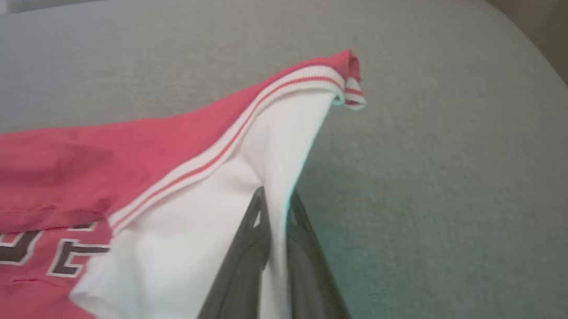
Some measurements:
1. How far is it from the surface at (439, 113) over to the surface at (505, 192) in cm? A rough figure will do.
8 centimeters.
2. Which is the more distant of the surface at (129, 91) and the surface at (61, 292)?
The surface at (129, 91).
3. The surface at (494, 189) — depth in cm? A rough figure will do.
19 centimeters.
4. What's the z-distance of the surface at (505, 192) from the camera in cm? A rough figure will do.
19 centimeters.
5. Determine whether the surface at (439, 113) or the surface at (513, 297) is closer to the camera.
The surface at (513, 297).
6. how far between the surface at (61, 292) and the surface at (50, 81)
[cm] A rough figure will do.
20 centimeters.
